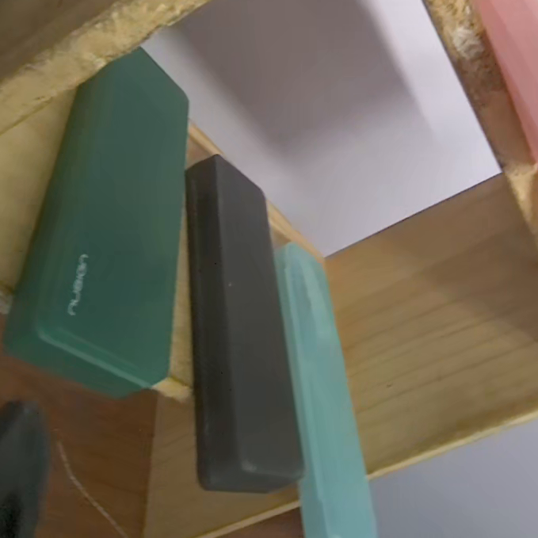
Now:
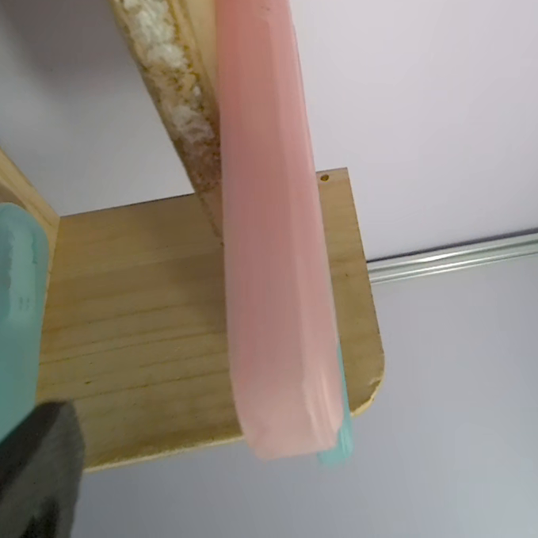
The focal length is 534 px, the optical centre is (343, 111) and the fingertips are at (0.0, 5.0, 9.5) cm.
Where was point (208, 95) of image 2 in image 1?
[475, 13]
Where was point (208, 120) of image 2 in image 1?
[478, 35]
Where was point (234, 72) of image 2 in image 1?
out of view
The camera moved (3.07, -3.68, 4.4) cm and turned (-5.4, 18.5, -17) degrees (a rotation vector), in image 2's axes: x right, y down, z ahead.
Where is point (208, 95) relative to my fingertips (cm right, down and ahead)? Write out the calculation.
In image 1: (475, 13)
Lens distortion: small
With the camera's turn undone = (475, 13) rotated by (5.4, -18.5, 17) degrees = (333, -18)
Disparity in x = 333 - 208 = 125 px
Pixels from centre = 333 - 343 = -10 px
Depth = (focal length * move right - pixels from centre * move ahead) / disparity = (534 * 3.07 - (-10) * 4.4) / 125 = (1639.38 - (-44)) / 125 = 1683.38 / 125 = 13.5 cm
Right of the camera = (x - centre x) * depth / focal length = (208 - 343) * 13.5 / 534 = -3.4 cm
Down from the camera = (y - centre y) * depth / focal length = (95 - 111) * 13.5 / 534 = -0.4 cm
Offset = (right, down, depth) - fingertips = (-3.4, -0.4, 13.5) - (0.0, 5.0, 9.5) = (-3.4, -5.4, 4.0) cm
Between the fingers? no
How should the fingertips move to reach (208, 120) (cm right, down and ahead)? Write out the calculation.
In image 1: (478, 35)
Lens distortion: small
With the camera's turn undone = (478, 35) rotated by (5.4, -18.5, 17) degrees = (329, 4)
Disparity in x = 329 - 208 = 121 px
Pixels from centre = 329 - 343 = -14 px
Depth = (focal length * move right - pixels from centre * move ahead) / disparity = (534 * 3.07 - (-14) * 4.4) / 121 = (1639.38 - (-61.6)) / 121 = 1700.98 / 121 = 14.1 cm
Right of the camera = (x - centre x) * depth / focal length = (208 - 343) * 14.1 / 534 = -3.6 cm
Down from the camera = (y - centre y) * depth / focal length = (120 - 111) * 14.1 / 534 = 0.2 cm
Offset = (right, down, depth) - fingertips = (-3.6, 0.2, 14.1) - (0.0, 5.0, 9.5) = (-3.6, -4.8, 4.6) cm
Between the fingers? no
